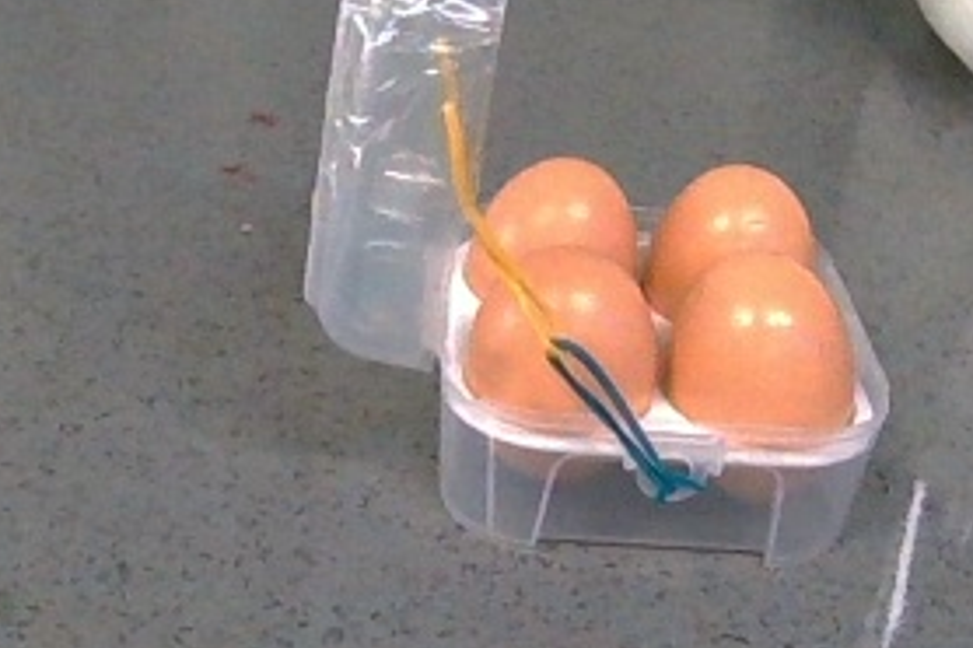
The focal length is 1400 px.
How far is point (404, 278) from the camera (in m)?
0.29
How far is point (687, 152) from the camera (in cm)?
51.2
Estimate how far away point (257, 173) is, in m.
0.48
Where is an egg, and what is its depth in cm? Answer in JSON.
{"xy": [736, 204], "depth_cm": 33.7}
